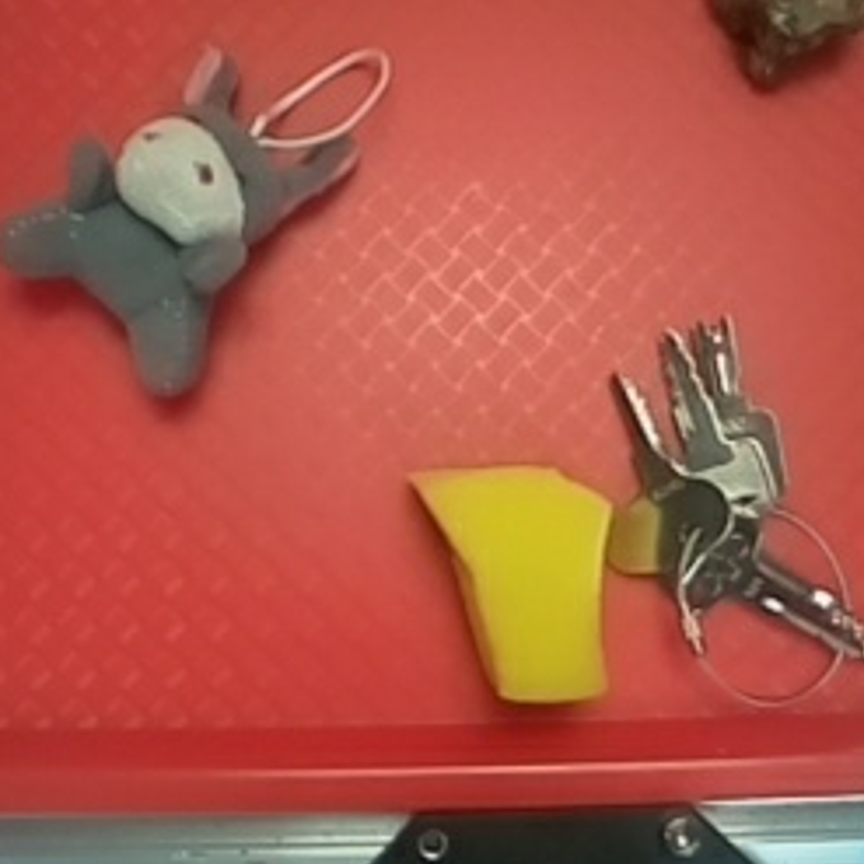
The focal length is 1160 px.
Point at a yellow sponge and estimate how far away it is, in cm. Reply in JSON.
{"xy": [519, 582], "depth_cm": 27.3}
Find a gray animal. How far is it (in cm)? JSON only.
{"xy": [173, 215], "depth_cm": 25.8}
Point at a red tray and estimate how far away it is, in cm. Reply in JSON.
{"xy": [452, 746], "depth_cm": 27.8}
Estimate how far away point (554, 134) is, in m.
0.300
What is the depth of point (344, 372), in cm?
29.4
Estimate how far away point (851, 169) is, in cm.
30.0
